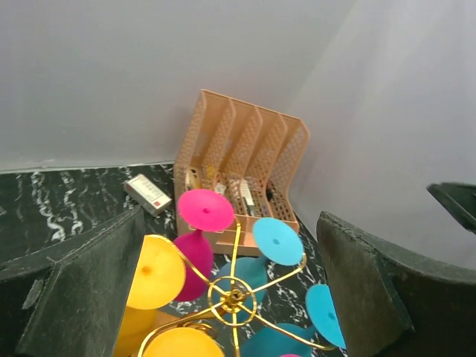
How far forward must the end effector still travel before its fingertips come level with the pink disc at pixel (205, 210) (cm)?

Estimated 13.6 cm.

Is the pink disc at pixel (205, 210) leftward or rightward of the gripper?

The pink disc at pixel (205, 210)? left.

